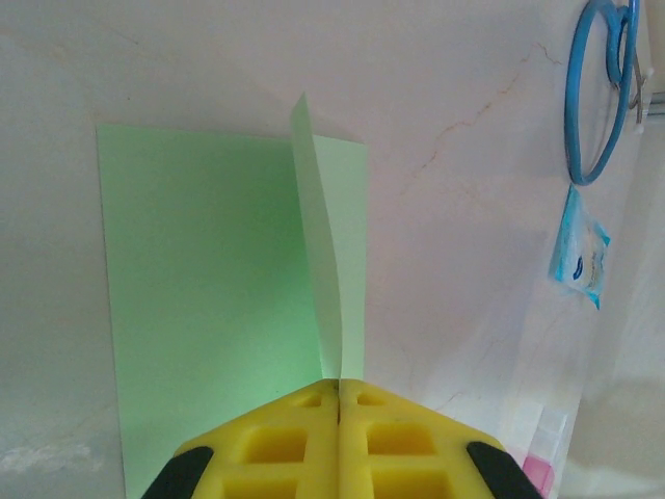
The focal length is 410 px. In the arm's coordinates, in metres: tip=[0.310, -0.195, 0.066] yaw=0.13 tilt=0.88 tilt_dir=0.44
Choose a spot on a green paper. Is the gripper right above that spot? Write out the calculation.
Green paper: pixel (213, 319)
Spot straight below the gripper: (217, 341)
Gap right in the picture ~ -0.001 m
Gap up in the picture ~ 0.007 m
Picture right, in the arm's axes = (cos(yaw), sin(yaw)) = (cos(0.13), sin(0.13)) = (0.992, 0.130)
Picture up, in the arm's axes = (-sin(yaw), cos(yaw)) = (-0.130, 0.992)
Move = gap right * picture right + gap up * picture up = -0.001 * (0.992, 0.130) + 0.007 * (-0.130, 0.992) = (-0.002, 0.007) m
New position = tip + move = (0.310, -0.195) + (-0.002, 0.007) = (0.308, -0.188) m
Distance to move = sqrt((-0.002)**2 + 0.007**2) = 0.007 m
Lined up (within 0.02 m)? 0.007 < 0.02, so yes
